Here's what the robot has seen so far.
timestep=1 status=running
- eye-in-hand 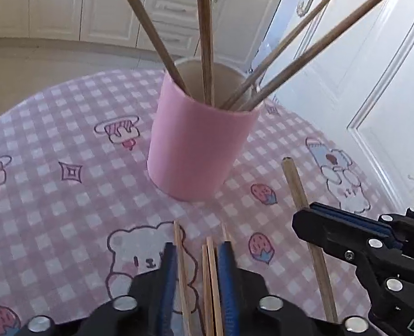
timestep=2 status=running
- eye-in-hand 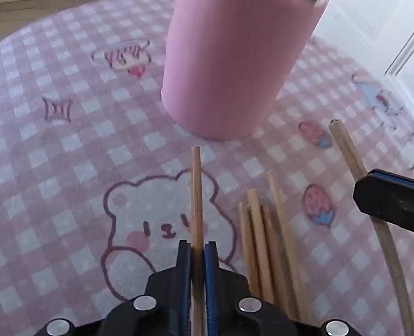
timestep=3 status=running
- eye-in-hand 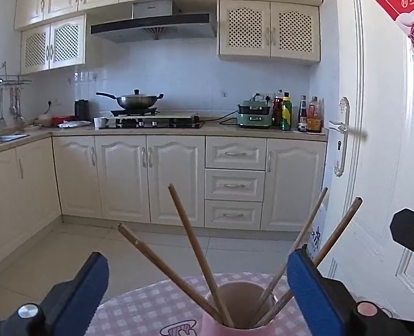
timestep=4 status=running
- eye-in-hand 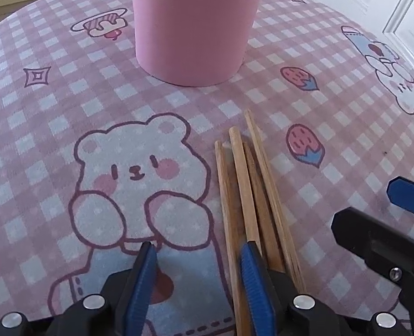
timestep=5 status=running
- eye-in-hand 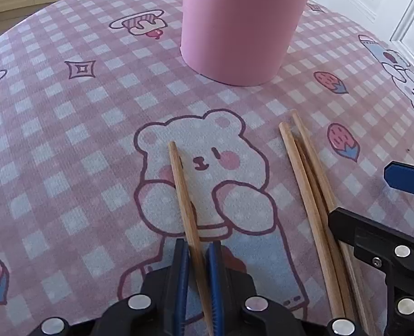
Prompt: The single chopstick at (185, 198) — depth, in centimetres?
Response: 13.7 cm

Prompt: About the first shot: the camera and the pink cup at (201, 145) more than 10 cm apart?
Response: Yes

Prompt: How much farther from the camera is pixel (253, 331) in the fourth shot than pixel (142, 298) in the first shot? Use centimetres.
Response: 2.6 cm

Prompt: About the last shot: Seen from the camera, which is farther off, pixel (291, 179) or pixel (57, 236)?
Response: Pixel (291, 179)

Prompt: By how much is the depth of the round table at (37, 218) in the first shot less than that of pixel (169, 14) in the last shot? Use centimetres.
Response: 3.3 cm

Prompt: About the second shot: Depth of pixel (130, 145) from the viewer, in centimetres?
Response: 17.3 cm

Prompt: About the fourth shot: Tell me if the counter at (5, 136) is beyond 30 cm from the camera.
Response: No

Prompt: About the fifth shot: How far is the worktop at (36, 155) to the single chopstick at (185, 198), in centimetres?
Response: 8.9 cm

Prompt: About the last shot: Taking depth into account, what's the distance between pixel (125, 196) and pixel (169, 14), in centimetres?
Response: 19.1 cm

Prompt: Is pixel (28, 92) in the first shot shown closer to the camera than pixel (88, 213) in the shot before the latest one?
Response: No

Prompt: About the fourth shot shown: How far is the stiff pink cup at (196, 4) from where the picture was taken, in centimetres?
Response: 13.0 cm

